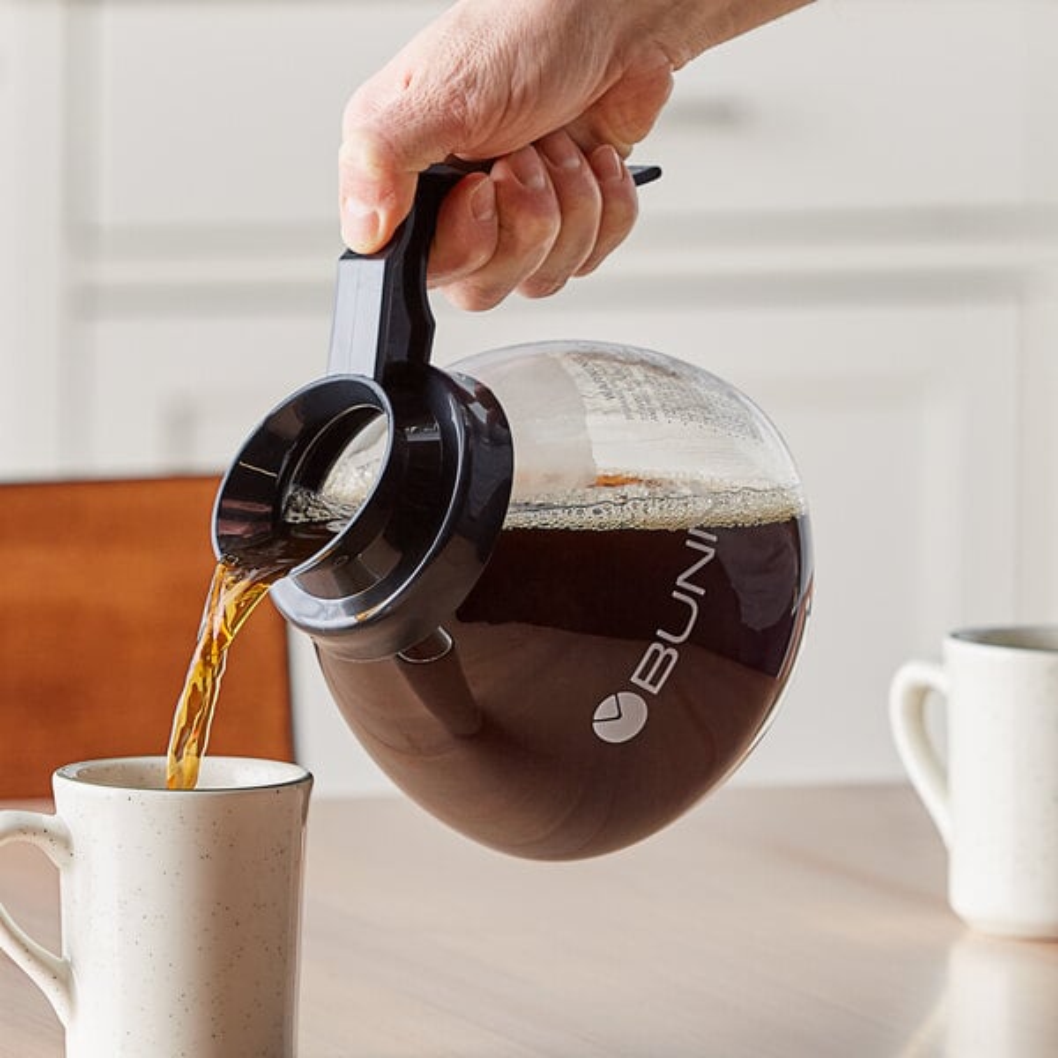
Q1. How far from the camera would you say the black plastic handle at (397,284) is in inches? Answer in a sentence.
A1. The camera is 37.6 inches from the black plastic handle at (397,284).

Q2. Along the viewing direction, how far away is the coffee decanter at (526,563) in inches? Tell me briefly.
A2. Approximately 36.5 inches.

Q3. Please report the distance between the lens and the spot at pixel (565,847). Give it in inches. Tell me briefly.
A3. Roughly 38.7 inches from the viewpoint.

